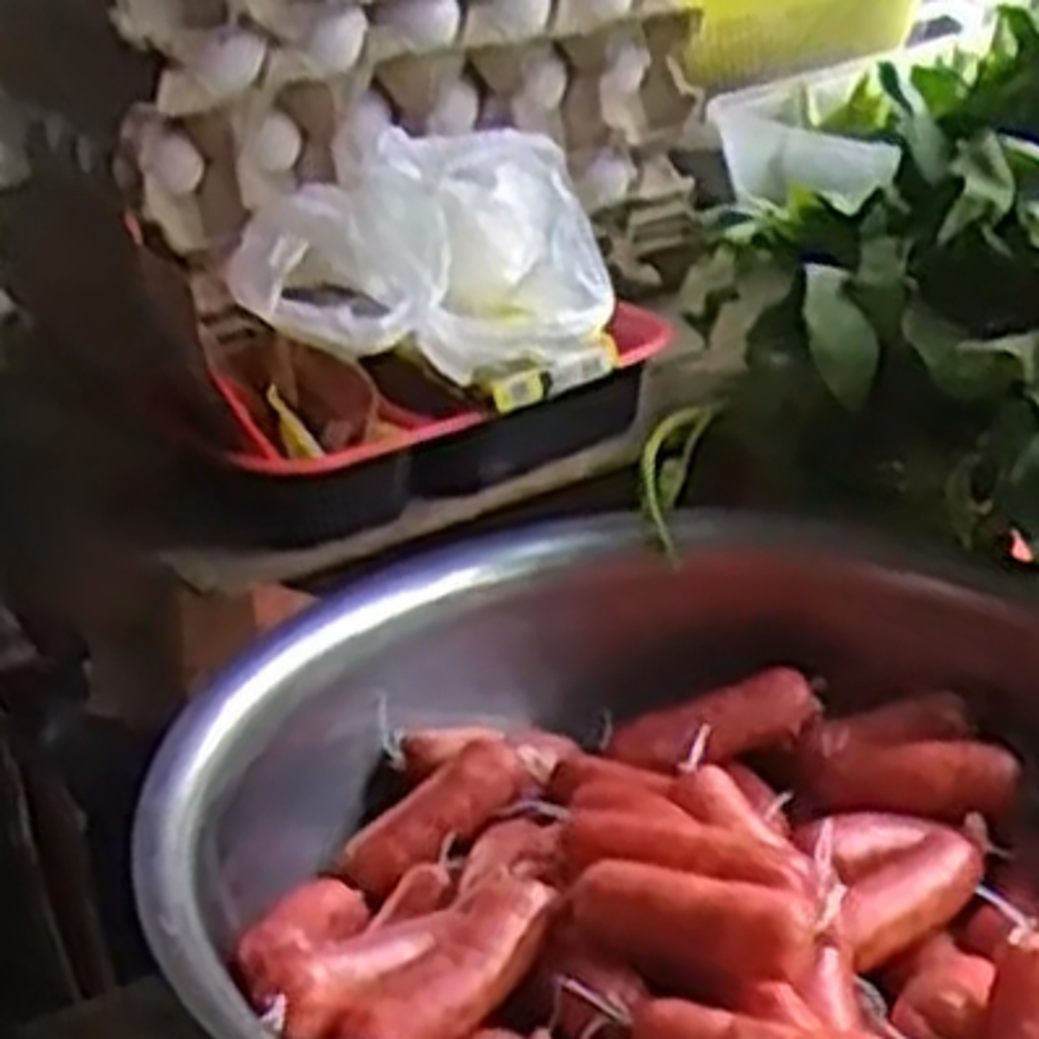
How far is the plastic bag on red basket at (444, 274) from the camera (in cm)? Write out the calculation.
Edges: (226, 267), (610, 277)
Real size ≈ 15.3 cm
Size in pixels = √((610 − 226)² + (277 − 267)²) = 384 px
Focal length ≈ 1890 px
Distance from the camera = focal length × real size / size in pixels = 1890 × 15.3 / 384 = 75.3 cm
